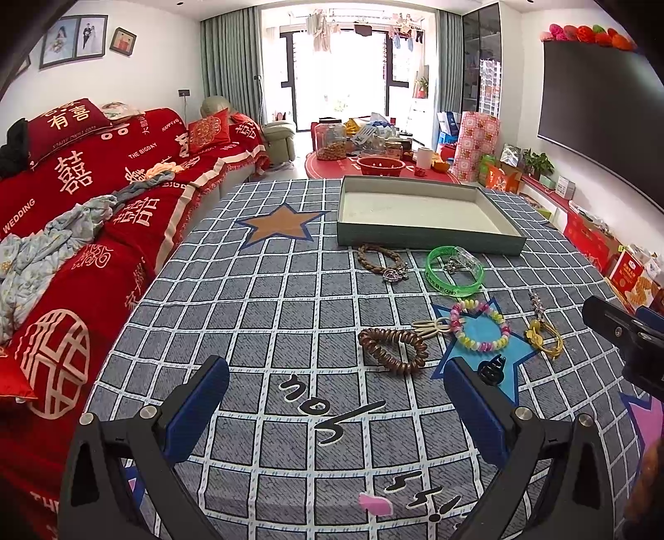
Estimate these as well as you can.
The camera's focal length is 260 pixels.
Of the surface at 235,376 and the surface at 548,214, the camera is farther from the surface at 548,214.
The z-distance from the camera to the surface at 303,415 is 175 mm.
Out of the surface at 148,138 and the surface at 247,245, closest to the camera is the surface at 247,245.
